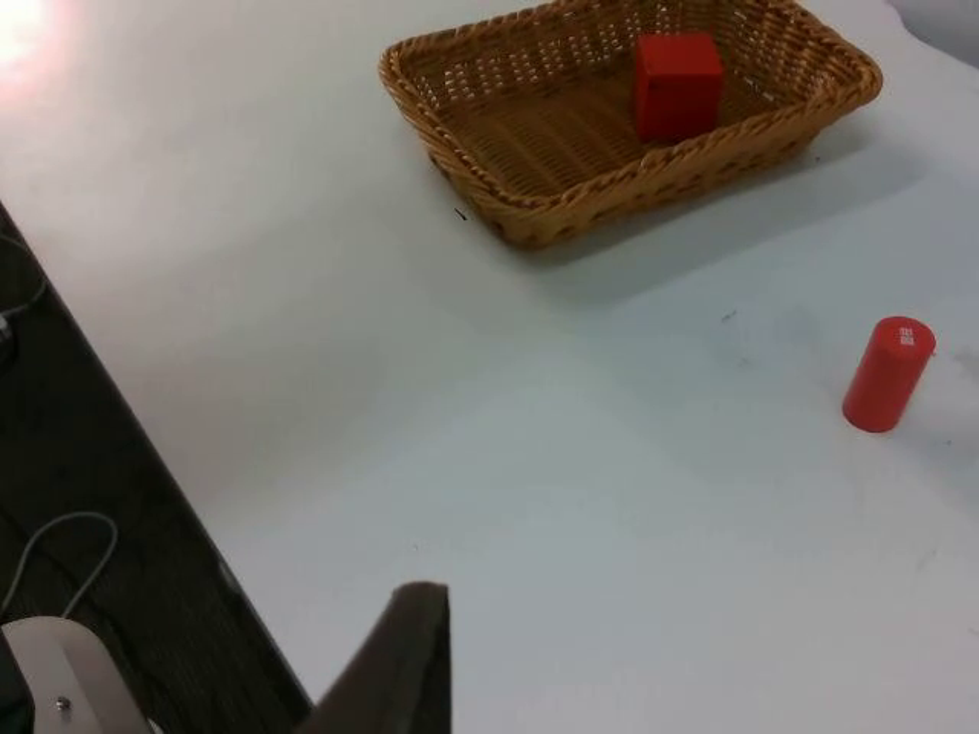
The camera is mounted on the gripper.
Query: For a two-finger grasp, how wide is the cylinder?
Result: The true width of the cylinder is 1.1 inches.
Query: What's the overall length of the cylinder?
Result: Tip to tip, the cylinder measures about 2.5 inches.
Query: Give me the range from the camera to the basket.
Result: Along the camera's viewing axis, the basket is 20.6 inches out.
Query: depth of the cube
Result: From where the picture was taken, the cube is about 23.4 inches away.
